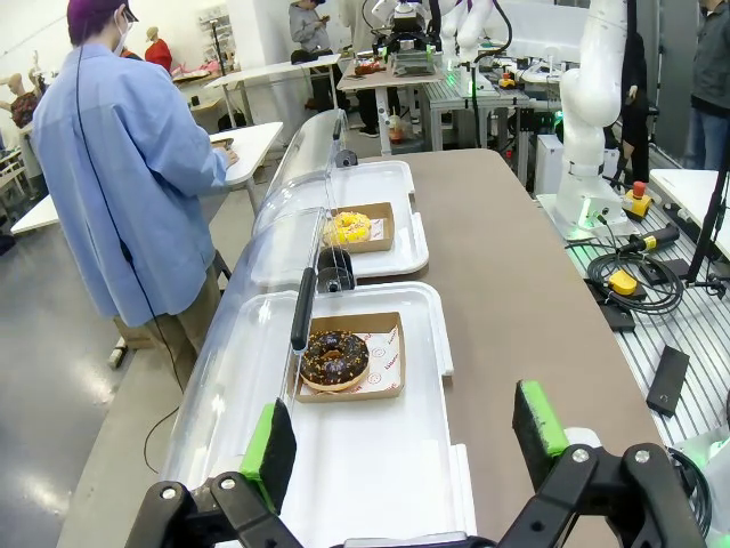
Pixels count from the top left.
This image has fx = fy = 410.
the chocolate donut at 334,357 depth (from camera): 0.519m
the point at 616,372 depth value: 0.467m
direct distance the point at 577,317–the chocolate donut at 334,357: 0.357m
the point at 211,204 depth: 2.880m
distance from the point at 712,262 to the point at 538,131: 1.900m
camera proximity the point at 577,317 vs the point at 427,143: the point at 577,317
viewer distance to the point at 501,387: 0.482m
